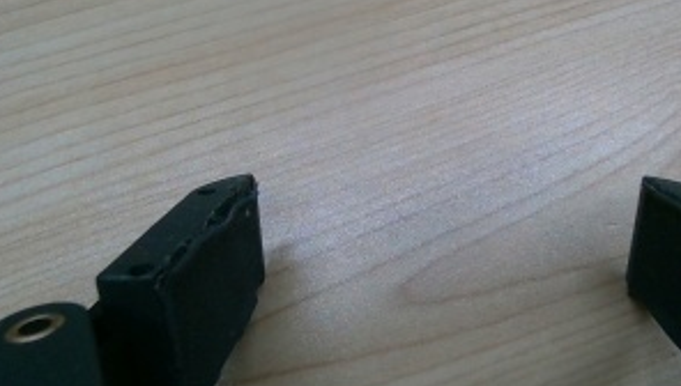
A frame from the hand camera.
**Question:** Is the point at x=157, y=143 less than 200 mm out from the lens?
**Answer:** Yes

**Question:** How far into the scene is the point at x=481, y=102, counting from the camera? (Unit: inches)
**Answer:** Somewhere near 4.8 in.

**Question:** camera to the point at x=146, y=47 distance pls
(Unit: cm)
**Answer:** The camera is 14.0 cm from the point at x=146, y=47.

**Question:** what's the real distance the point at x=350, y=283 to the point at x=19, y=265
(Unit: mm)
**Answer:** My estimate is 71 mm.

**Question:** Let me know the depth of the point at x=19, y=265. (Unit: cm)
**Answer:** It's 11.4 cm away.

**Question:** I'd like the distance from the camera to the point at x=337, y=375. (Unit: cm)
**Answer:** Its depth is about 9.7 cm.

